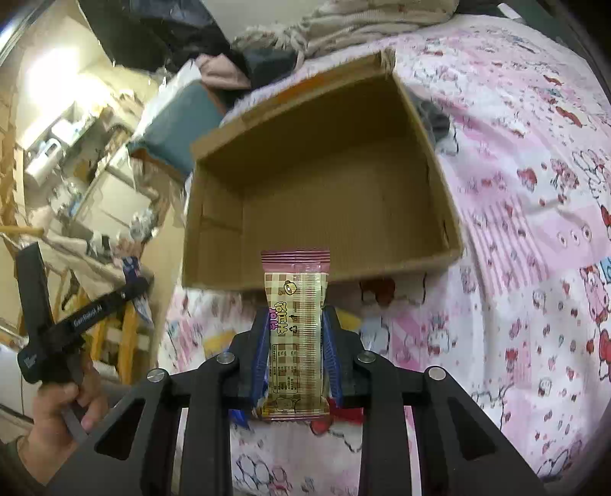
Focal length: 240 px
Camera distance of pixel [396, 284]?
8.8 inches

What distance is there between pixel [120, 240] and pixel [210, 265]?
88.4 inches

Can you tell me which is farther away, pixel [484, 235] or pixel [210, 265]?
pixel [210, 265]

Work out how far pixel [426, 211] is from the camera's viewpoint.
8.5 inches

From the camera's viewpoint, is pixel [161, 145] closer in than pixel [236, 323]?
no

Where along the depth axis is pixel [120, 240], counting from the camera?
72.8 inches

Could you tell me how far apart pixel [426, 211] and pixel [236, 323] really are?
10.8 inches

